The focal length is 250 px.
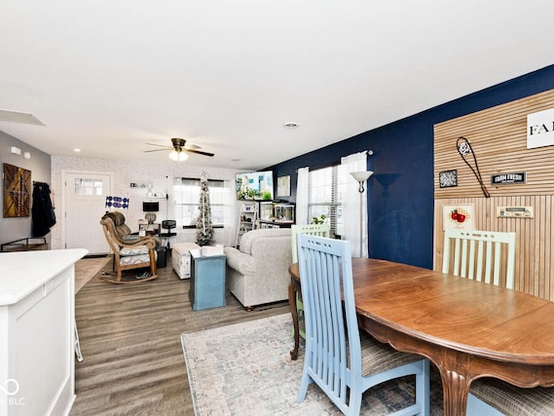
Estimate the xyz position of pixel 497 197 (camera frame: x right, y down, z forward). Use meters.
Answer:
(2.07, -0.10, 2.34)

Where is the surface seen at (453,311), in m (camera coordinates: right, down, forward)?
(0.83, 0.49, 1.17)

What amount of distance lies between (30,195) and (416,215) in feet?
21.2

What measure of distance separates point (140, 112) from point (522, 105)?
12.6 feet

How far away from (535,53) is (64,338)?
3690 millimetres

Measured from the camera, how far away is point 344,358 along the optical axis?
127cm

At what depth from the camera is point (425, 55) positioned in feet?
6.08

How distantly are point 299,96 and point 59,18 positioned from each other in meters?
1.87

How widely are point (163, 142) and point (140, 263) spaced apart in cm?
212

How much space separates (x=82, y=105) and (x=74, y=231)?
14.4 ft

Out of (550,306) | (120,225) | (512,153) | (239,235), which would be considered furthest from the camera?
(239,235)

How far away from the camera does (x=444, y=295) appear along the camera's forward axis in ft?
4.49

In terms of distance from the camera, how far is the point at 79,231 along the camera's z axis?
5850mm

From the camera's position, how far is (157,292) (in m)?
3.53

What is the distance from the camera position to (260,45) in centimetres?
173

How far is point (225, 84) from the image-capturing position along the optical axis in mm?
2277

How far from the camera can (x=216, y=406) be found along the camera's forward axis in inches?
60.2

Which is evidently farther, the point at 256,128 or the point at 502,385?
the point at 256,128

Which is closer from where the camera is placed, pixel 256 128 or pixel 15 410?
pixel 15 410

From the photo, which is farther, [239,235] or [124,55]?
[239,235]

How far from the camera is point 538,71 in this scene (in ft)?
6.77

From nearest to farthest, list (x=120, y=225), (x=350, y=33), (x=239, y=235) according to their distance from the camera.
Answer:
(x=350, y=33), (x=120, y=225), (x=239, y=235)

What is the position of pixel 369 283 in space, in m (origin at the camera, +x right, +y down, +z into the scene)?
(0.60, 0.48, 1.60)
